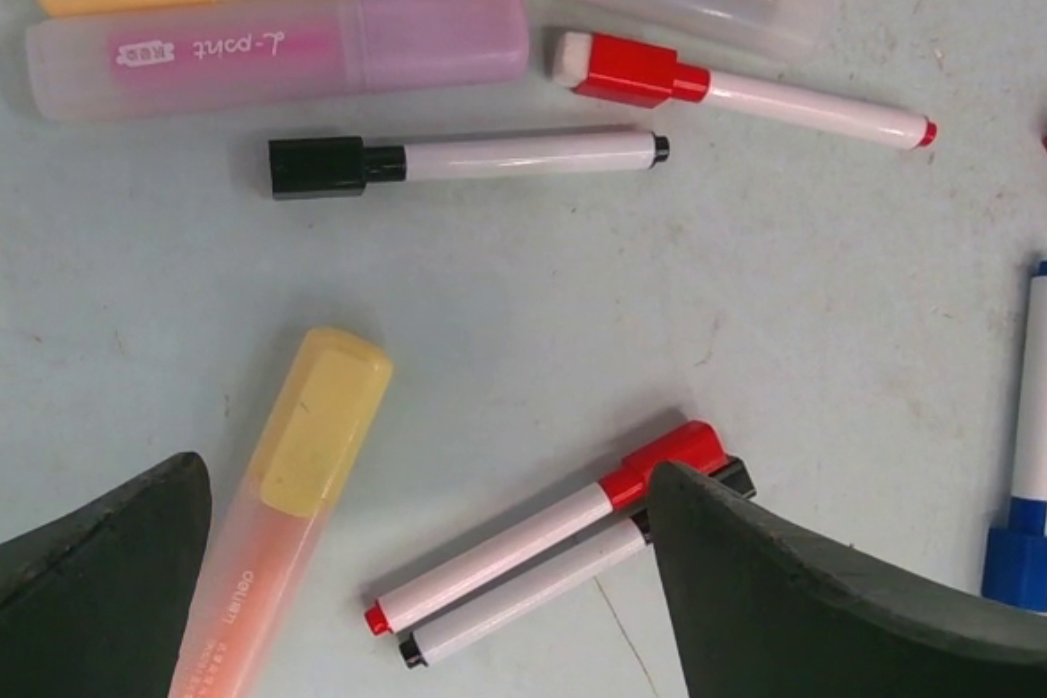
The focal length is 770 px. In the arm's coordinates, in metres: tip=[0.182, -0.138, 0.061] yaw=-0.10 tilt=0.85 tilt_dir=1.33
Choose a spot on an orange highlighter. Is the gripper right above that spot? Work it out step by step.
Orange highlighter: pixel (321, 417)
Where the gripper would land: (394, 448)
Gap right in the image ≈ -0.019 m
Gap up in the image ≈ 0.010 m
Image right, in the arm's axes = (cos(yaw), sin(yaw)) = (cos(-0.10), sin(-0.10)) = (0.995, -0.100)
Image up, in the arm's axes = (-sin(yaw), cos(yaw)) = (0.100, 0.995)
Move = gap right × image right + gap up × image up = -0.019 × (0.995, -0.100) + 0.010 × (0.100, 0.995) = (-0.018, 0.012) m
New position = tip + move = (0.182, -0.138) + (-0.018, 0.012) = (0.164, -0.126) m
Distance to move = √((-0.018)² + 0.012²) = 0.022 m
Lined up (within 0.02 m)? 0.022 ≥ 0.02, so no
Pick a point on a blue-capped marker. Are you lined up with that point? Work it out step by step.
Blue-capped marker: pixel (1019, 547)
Where the gripper would land: (394, 448)
Gap right in the image ≈ 0.185 m
Gap up in the image ≈ -0.033 m
Image right, in the arm's axes = (cos(yaw), sin(yaw)) = (cos(-0.10), sin(-0.10)) = (0.995, -0.100)
Image up, in the arm's axes = (-sin(yaw), cos(yaw)) = (0.100, 0.995)
Move = gap right × image right + gap up × image up = 0.185 × (0.995, -0.100) + (-0.033) × (0.100, 0.995) = (0.181, -0.051) m
New position = tip + move = (0.182, -0.138) + (0.181, -0.051) = (0.363, -0.189) m
Distance to move = √(0.181² + (-0.051)²) = 0.188 m
Lined up (within 0.02 m)? 0.188 ≥ 0.02, so no
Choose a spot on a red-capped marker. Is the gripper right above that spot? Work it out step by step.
Red-capped marker: pixel (488, 560)
Where the gripper would land: (394, 448)
Gap right in the image ≈ 0.024 m
Gap up in the image ≈ -0.030 m
Image right, in the arm's axes = (cos(yaw), sin(yaw)) = (cos(-0.10), sin(-0.10)) = (0.995, -0.100)
Image up, in the arm's axes = (-sin(yaw), cos(yaw)) = (0.100, 0.995)
Move = gap right × image right + gap up × image up = 0.024 × (0.995, -0.100) + (-0.030) × (0.100, 0.995) = (0.021, -0.032) m
New position = tip + move = (0.182, -0.138) + (0.021, -0.032) = (0.203, -0.170) m
Distance to move = √(0.021² + (-0.032)²) = 0.038 m
Lined up (within 0.02 m)? 0.038 ≥ 0.02, so no
